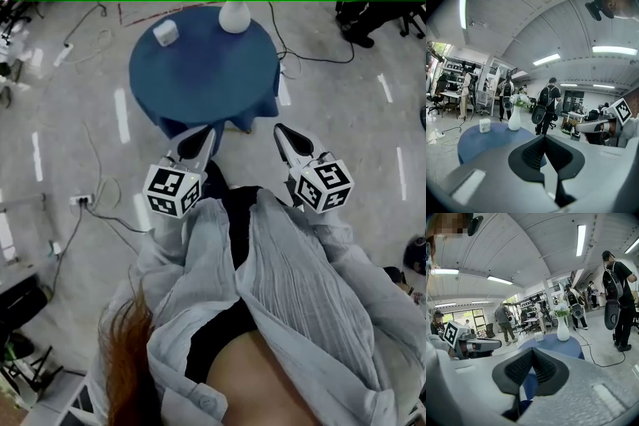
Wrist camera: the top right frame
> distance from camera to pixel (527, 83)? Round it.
5.5 m
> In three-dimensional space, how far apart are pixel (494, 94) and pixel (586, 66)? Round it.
5.7 m
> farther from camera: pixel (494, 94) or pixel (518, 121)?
Pixel (494, 94)
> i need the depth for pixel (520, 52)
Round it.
2.3 m
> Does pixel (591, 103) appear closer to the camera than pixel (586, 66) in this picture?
Nope
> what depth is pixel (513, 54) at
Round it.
2.4 m
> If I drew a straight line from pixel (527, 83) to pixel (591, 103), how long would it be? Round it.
5.8 m
